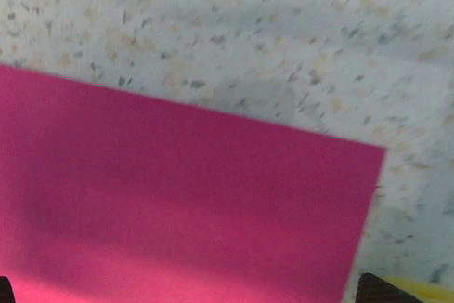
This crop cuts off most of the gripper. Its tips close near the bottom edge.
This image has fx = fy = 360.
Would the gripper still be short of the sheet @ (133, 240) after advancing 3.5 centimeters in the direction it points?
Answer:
No.
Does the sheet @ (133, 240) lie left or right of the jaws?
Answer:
Left.
